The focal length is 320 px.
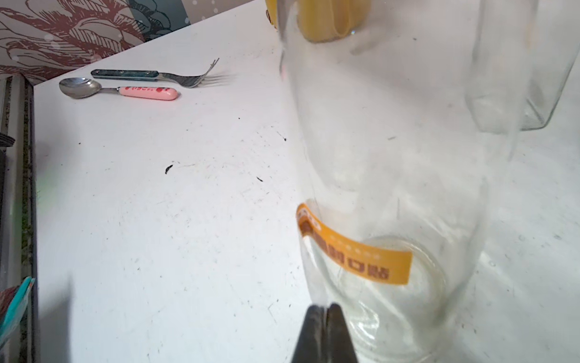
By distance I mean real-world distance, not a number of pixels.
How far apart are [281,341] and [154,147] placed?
23.1 centimetres

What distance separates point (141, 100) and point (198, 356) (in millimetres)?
311

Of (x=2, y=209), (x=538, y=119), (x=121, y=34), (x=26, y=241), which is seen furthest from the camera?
(x=121, y=34)

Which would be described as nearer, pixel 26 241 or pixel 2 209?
pixel 26 241

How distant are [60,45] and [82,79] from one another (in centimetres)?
14.6

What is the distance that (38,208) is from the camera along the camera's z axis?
321mm

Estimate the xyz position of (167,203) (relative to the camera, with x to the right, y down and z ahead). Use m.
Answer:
(-0.104, 0.015, 0.290)

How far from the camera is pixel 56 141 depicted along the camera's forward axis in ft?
1.27

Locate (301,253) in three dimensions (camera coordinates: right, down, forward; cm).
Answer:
(1.0, 4.5, 23.0)

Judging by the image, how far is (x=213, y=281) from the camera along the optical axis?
233 millimetres

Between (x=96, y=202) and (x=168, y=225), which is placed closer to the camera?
(x=168, y=225)

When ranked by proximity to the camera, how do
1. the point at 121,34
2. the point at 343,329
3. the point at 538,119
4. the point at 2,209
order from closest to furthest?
1. the point at 343,329
2. the point at 538,119
3. the point at 2,209
4. the point at 121,34

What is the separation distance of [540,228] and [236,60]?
383 millimetres

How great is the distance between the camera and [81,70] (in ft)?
1.63

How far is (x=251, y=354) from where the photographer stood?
0.20m

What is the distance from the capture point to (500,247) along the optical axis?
201mm

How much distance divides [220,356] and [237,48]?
375 millimetres

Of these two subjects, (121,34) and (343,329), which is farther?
(121,34)

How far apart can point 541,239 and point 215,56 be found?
426mm

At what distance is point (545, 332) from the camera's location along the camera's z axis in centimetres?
16.9

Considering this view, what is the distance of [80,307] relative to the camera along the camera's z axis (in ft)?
0.80

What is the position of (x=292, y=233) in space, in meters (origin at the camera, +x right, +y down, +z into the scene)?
(0.003, 0.034, 0.243)

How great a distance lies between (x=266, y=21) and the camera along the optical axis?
0.50 metres
